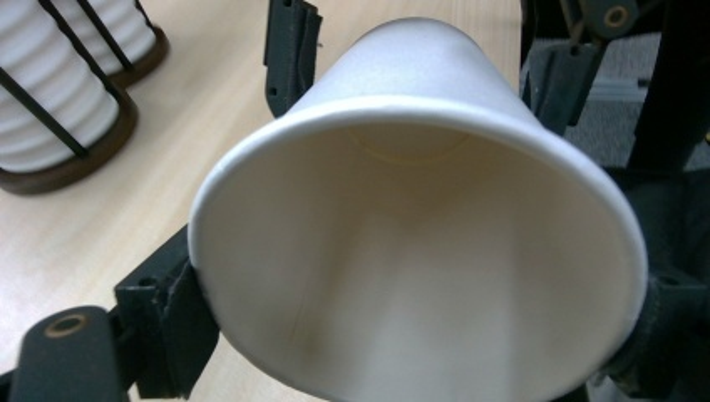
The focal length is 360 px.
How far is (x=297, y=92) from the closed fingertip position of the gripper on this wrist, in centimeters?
5.2

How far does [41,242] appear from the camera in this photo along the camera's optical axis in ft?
0.726

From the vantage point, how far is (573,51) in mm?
98

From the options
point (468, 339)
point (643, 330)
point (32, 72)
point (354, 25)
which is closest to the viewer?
point (643, 330)

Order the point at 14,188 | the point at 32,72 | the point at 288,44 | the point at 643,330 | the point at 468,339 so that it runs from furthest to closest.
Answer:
the point at 14,188, the point at 32,72, the point at 288,44, the point at 468,339, the point at 643,330

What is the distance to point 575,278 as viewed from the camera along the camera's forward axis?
64mm

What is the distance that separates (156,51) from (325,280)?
0.320 meters

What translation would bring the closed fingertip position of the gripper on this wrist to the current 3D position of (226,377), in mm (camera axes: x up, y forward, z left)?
(-70, 46, 66)

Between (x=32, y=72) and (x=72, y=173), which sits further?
(x=72, y=173)

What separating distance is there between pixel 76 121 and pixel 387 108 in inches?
10.67

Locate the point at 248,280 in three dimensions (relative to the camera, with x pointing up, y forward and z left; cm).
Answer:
(-1.7, 7.6, 2.2)

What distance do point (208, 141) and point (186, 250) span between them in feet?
0.675

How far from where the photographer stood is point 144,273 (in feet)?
0.203

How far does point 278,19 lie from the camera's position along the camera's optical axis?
112mm

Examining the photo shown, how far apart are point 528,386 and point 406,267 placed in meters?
0.041

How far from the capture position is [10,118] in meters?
0.212

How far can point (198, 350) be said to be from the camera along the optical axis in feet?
0.228

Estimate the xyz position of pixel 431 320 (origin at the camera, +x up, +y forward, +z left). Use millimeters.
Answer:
(-29, 87, -18)

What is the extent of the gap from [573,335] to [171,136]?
0.897 feet

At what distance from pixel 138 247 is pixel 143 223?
0.017 metres

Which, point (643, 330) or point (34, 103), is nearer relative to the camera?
point (643, 330)

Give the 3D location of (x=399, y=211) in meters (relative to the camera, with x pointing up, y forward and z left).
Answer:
(-0.003, 0.119, -0.014)

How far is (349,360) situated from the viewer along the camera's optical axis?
0.082 m

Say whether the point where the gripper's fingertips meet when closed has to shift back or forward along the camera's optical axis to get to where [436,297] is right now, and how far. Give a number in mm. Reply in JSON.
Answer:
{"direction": "back", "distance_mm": 23}

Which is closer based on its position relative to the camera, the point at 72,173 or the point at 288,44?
the point at 288,44

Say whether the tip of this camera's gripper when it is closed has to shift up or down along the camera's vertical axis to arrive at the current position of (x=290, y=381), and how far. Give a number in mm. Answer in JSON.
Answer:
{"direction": "down", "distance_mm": 31}

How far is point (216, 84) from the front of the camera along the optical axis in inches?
11.58
